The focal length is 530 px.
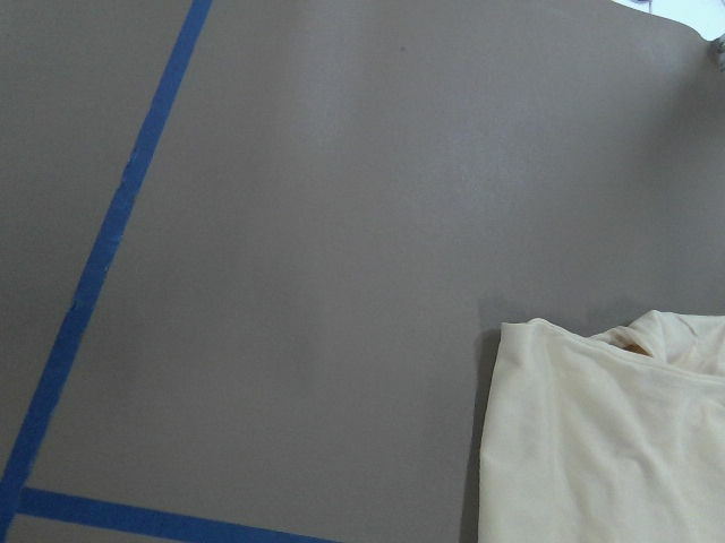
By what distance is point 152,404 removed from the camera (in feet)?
0.752

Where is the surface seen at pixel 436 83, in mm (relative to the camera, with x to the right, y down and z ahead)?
(46, -119, 326)

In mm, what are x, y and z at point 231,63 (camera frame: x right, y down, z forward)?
(-72, -116, 290)

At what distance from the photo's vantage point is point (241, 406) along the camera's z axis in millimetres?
239

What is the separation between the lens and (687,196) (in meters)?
0.358

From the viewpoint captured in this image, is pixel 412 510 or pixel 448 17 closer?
pixel 412 510

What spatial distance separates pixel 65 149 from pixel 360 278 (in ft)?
0.511

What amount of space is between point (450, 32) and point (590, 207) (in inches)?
5.69

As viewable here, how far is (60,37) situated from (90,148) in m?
0.064

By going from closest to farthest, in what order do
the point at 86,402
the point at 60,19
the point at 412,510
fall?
1. the point at 86,402
2. the point at 412,510
3. the point at 60,19

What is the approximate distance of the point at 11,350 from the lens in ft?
0.724

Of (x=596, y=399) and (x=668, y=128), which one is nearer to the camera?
(x=596, y=399)

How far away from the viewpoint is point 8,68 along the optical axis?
254 mm

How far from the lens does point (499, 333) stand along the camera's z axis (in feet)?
0.950

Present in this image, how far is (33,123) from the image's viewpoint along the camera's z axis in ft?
0.820

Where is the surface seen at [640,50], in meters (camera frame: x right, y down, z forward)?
(0.205, -0.166, 0.389)

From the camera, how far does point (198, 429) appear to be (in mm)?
232

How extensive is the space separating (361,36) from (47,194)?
197 millimetres

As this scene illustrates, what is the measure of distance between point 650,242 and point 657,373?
3.59 inches

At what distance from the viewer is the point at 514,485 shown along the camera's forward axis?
26.2cm

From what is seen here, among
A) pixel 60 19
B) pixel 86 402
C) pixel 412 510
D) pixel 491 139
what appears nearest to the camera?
pixel 86 402

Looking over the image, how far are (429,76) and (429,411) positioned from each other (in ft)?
0.661

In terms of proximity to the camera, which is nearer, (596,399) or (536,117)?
(596,399)
